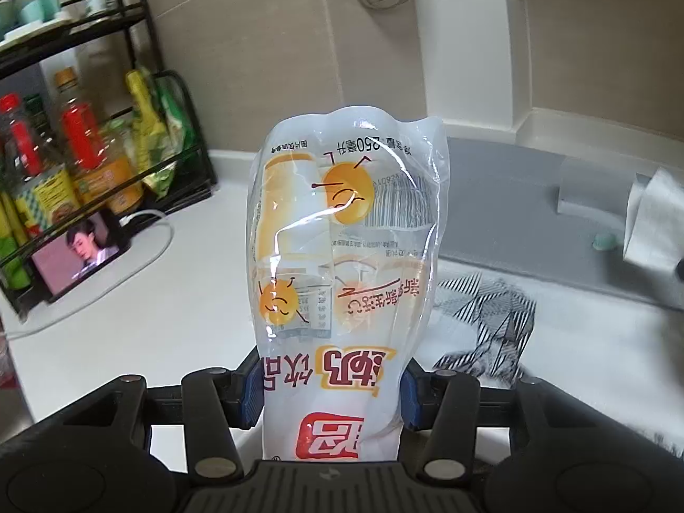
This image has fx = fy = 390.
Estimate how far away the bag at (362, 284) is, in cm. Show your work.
Physical size ≈ 6.5 cm
Edges: (248, 278), (433, 289)
Apparent size = √((433 - 248)² + (289 - 278)²) = 185 px
Depth = focal length · physical size / apparent size = 390 · 6.5 / 185 = 13.7 cm
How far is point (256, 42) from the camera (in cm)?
45.8
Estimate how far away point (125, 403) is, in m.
0.08
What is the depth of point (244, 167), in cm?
61.3
